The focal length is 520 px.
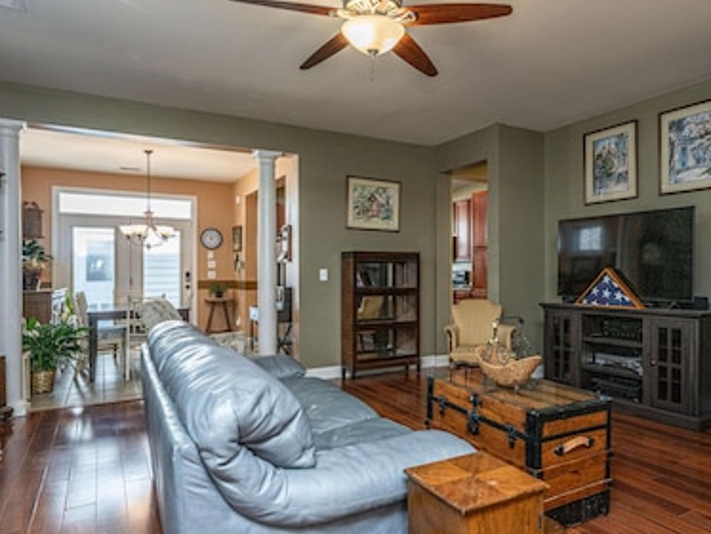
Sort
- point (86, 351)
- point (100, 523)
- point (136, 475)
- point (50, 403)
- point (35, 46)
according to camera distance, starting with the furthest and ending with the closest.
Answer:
point (86, 351)
point (50, 403)
point (35, 46)
point (136, 475)
point (100, 523)

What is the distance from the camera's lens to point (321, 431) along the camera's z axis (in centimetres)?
230

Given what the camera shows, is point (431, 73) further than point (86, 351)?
No

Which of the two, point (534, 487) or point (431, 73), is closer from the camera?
point (534, 487)

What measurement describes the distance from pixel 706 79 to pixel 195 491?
4597 mm

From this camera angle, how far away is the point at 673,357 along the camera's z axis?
3595mm

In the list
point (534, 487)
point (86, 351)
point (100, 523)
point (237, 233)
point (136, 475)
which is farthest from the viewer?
point (237, 233)

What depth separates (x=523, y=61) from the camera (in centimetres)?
370

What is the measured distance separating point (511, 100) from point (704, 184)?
1.73 metres

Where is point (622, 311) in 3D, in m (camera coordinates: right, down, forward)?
(2.13, 0.36, 3.94)

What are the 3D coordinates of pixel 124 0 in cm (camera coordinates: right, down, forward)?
(-125, -146, 309)

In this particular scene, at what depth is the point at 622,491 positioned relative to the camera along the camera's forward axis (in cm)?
249

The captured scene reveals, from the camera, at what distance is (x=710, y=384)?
353 cm

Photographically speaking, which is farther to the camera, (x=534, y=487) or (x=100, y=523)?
(x=100, y=523)

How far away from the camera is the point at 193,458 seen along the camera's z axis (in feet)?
4.28

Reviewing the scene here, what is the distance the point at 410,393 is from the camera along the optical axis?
468 cm

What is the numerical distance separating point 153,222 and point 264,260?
13.2 ft

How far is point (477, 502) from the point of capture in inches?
44.6

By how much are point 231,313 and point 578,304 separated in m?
6.21

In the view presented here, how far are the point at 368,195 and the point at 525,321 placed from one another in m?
2.21

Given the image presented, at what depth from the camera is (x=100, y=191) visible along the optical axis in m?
8.55

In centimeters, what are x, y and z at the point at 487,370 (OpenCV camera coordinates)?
(68, 53, 256)

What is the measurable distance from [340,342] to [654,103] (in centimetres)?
380
